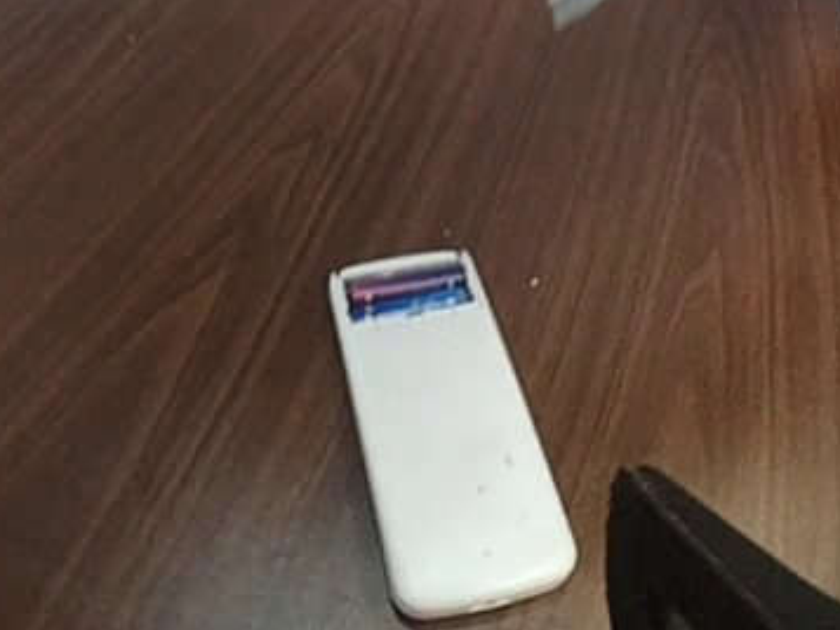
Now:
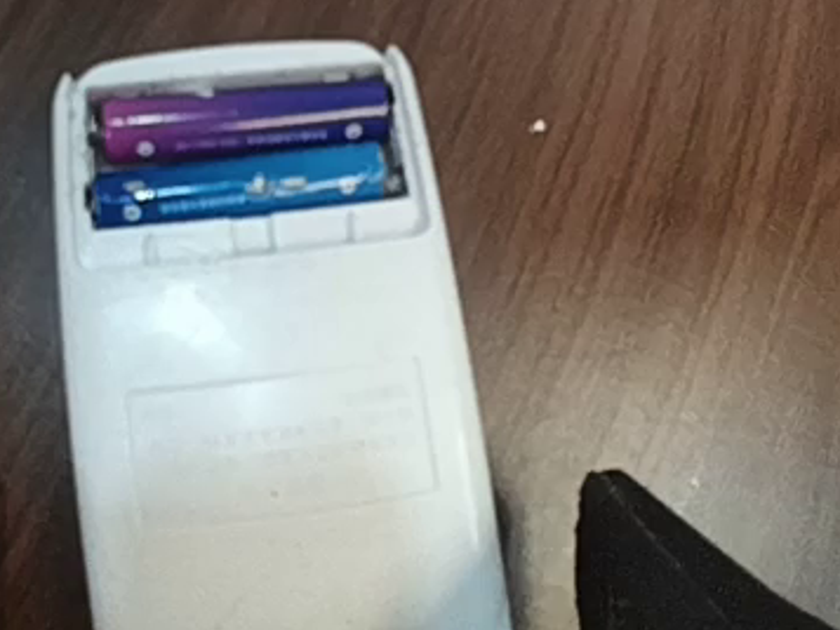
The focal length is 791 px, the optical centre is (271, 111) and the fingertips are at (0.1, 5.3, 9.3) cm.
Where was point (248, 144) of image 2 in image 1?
[409, 291]
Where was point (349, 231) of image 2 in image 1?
[452, 313]
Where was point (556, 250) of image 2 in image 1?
[546, 329]
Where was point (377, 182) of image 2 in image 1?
[461, 298]
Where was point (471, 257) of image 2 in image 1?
[508, 332]
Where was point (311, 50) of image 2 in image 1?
[431, 256]
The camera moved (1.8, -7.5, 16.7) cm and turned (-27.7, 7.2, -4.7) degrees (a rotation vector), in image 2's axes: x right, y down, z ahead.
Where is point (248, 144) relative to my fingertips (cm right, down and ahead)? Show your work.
Match in image 1: (409, 291)
Lens distortion: small
Corrected for the turn = (409, 291) rotated by (27.7, -7.2, 4.7) degrees = (308, -92)
Parallax in y = -92 - 144 = -236 px
Pixels from centre = -92 - 111 = -203 px
Depth = (focal length * move down - pixels from centre * move ahead) / parallax = (791 * (-7.5) - (-203) * 16.7) / (-236) = (-5932.5 - (-3390.1)) / (-236) = -2542.4 / (-236) = 10.8 cm
Right of the camera = (x - centre x) * depth / focal length = (248 - 271) * 10.8 / 791 = -0.3 cm
Down from the camera = (y - centre y) * depth / focal length = (144 - 111) * 10.8 / 791 = 0.5 cm
Offset = (right, down, depth) - fingertips = (-0.3, 0.5, 10.8) - (0.1, 5.3, 9.3) = (-0.4, -4.8, 1.5) cm
Between the fingers? no
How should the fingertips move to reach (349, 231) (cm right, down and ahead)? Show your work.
Match in image 1: (452, 313)
Lens distortion: small
Corrected for the turn = (452, 313) rotated by (27.7, -7.2, 4.7) degrees = (346, -67)
Parallax in y = -67 - 231 = -298 px
Pixels from centre = -67 - 111 = -178 px
Depth = (focal length * move down - pixels from centre * move ahead) / parallax = (791 * (-7.5) - (-178) * 16.7) / (-298) = (-5932.5 - (-2972.6)) / (-298) = -2959.9 / (-298) = 9.9 cm
Right of the camera = (x - centre x) * depth / focal length = (349 - 271) * 9.9 / 791 = 1.0 cm
Down from the camera = (y - centre y) * depth / focal length = (231 - 111) * 9.9 / 791 = 1.5 cm
Offset = (right, down, depth) - fingertips = (1.0, 1.5, 9.9) - (0.1, 5.3, 9.3) = (0.9, -3.8, 0.6) cm
Between the fingers? no
